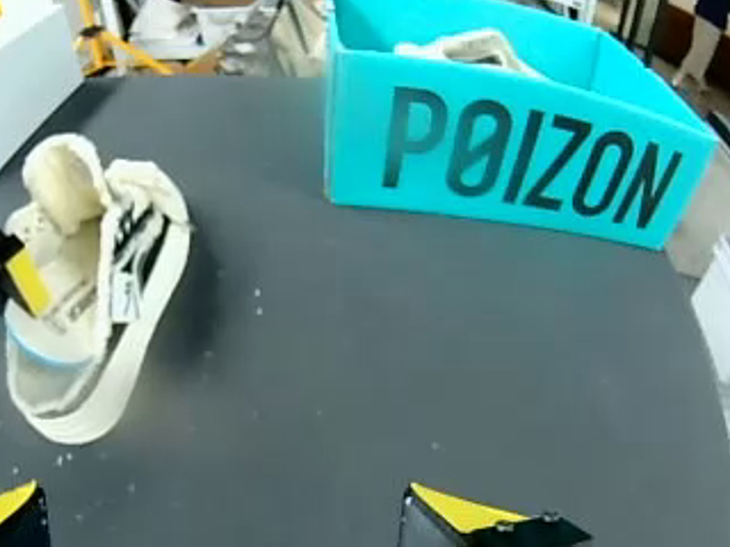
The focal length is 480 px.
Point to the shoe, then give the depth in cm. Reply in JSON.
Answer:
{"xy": [94, 301], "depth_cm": 27.1}

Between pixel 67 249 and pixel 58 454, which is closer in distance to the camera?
pixel 58 454

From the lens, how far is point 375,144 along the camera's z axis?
16.19 inches

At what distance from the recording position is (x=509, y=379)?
35.0 centimetres

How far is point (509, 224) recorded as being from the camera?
1.553 ft

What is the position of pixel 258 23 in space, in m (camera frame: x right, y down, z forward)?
(-0.372, -1.050, 1.791)

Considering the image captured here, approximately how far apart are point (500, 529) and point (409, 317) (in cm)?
28.9

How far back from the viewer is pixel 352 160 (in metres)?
0.423

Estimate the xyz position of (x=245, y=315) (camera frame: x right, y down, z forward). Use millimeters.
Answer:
(-90, 32, 355)

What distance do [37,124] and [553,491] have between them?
0.712 metres

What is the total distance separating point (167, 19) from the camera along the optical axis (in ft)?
7.265

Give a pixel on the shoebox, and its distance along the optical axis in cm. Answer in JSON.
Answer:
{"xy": [523, 149], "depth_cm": 41.2}

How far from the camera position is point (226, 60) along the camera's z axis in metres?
1.780

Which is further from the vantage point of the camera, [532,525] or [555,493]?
[555,493]

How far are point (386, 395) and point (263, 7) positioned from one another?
2.107 metres

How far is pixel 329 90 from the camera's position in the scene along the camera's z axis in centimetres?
40.9

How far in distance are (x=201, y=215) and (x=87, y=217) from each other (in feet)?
0.447

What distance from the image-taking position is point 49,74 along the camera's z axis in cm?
52.9

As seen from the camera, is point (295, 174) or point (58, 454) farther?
point (295, 174)
